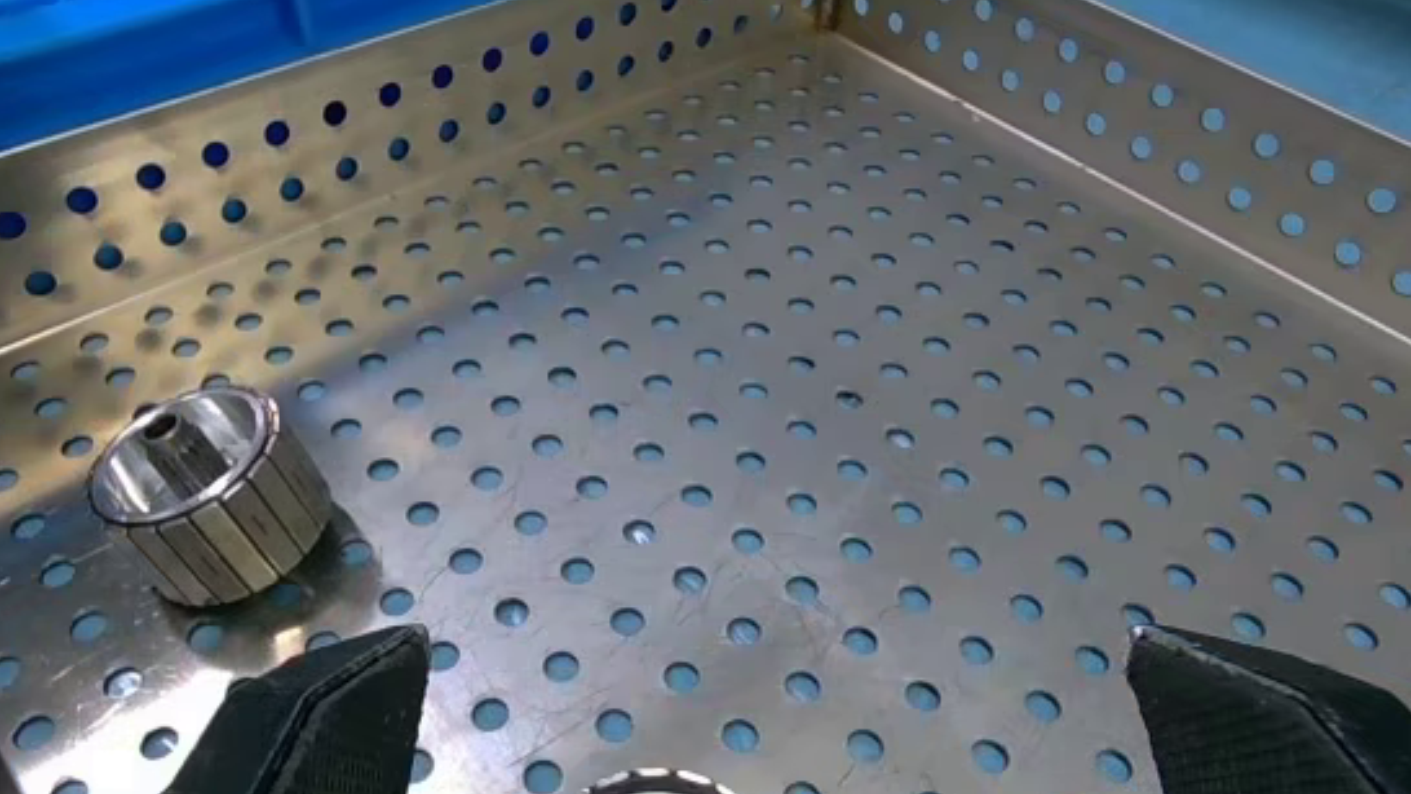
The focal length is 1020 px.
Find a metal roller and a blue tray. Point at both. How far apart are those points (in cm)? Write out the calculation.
Metal roller: at (210, 484), depth ≈ 17.3 cm
Blue tray: at (239, 1), depth ≈ 21.8 cm
Difference in the image plane ≈ 10.9 cm
Depth difference = 21.8 − 17.3 = 4.5 cm
Total distance = √(difference in the image plane² + depth difference²) = √(10.9² + 4.5²) = 11.8 cm
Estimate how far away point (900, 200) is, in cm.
27.8
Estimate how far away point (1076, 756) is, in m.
0.175
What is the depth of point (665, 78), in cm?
30.8
